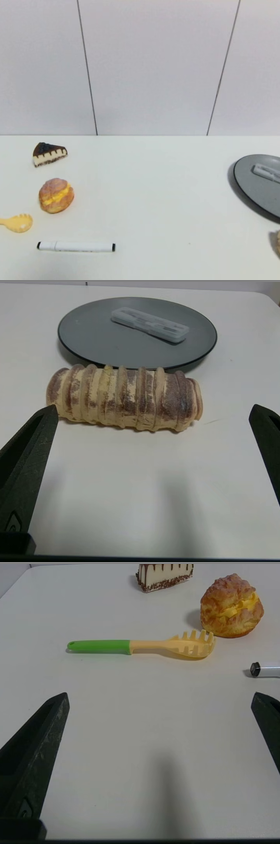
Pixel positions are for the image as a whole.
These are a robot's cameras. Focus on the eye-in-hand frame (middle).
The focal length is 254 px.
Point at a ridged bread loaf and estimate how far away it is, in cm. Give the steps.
Position in the image: (125, 397)
Edge pixels: (46, 393), (202, 402)
Size in pixels = √((202 − 46)² + (402 − 393)²) = 156 px
Actual size ≈ 15.1 cm
Depth = focal length × actual size / size in pixels = 254 × 15.1 / 156 = 24.6 cm
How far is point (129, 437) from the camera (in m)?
0.248
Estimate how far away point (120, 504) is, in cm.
19.7
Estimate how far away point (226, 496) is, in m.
0.206
